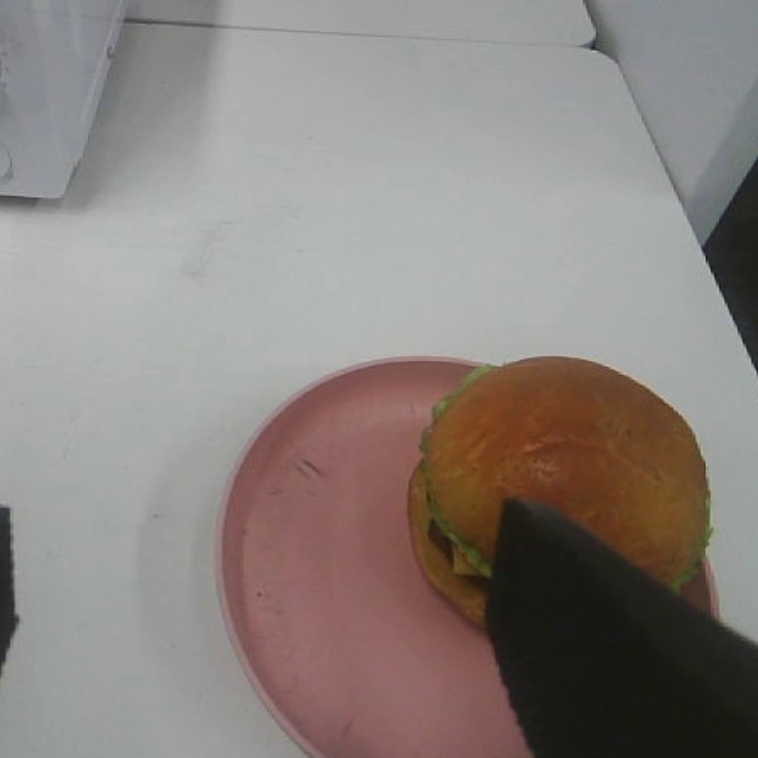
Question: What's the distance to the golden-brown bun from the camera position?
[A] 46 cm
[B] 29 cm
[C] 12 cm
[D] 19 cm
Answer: B

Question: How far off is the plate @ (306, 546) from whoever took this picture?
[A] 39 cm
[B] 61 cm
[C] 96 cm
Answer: A

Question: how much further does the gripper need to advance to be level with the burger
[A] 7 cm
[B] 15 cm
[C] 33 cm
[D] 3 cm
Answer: B

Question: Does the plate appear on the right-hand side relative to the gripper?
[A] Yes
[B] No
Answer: A

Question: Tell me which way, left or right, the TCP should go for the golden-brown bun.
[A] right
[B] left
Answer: A

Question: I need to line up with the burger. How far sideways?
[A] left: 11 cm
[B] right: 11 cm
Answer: B

